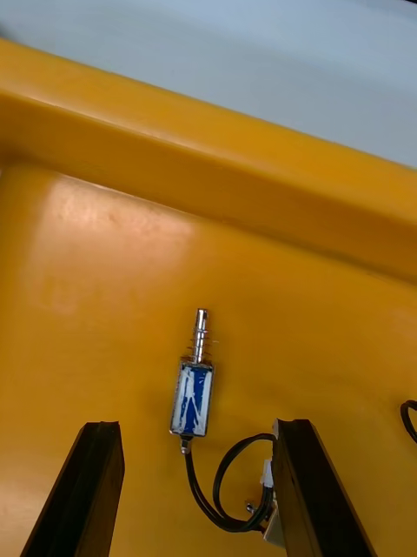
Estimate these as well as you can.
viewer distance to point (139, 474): 0.16m
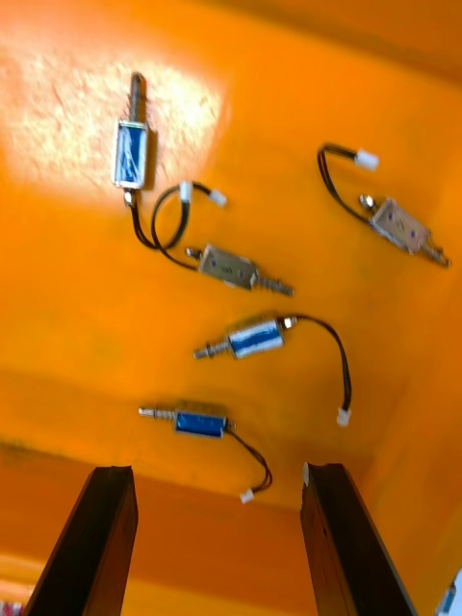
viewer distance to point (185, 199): 0.19m
